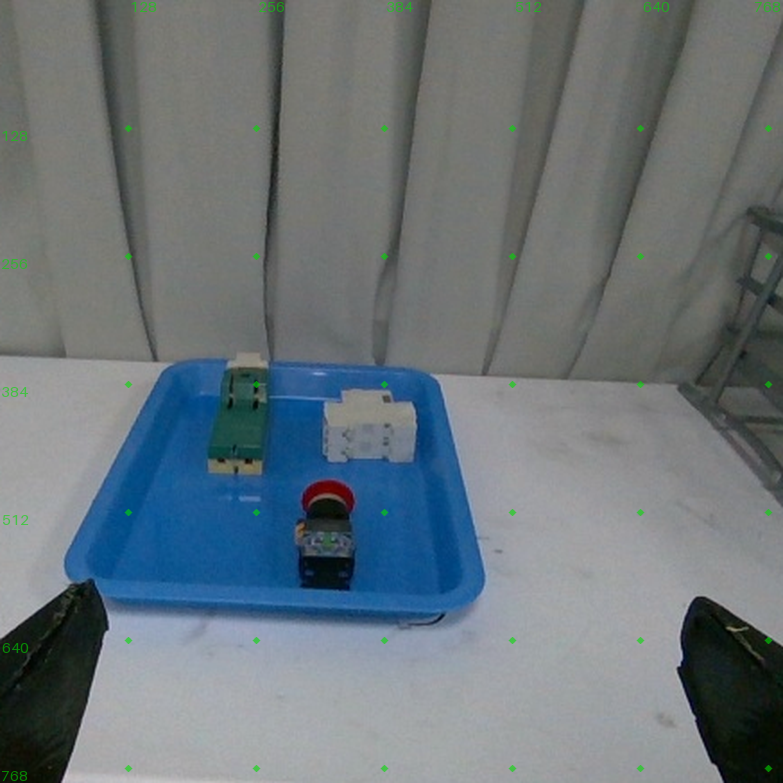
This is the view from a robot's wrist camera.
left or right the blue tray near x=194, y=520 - left
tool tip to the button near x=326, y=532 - 36.6 cm
